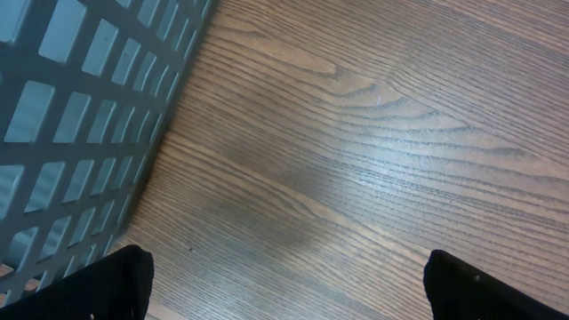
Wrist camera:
Operator check: the grey plastic basket near column 98, row 54 left or right of TCP?
=> left
How far away along the pointing direction is the grey plastic basket near column 98, row 54 from the gripper fingertips? (Unit: mm)
=> 76 millimeters
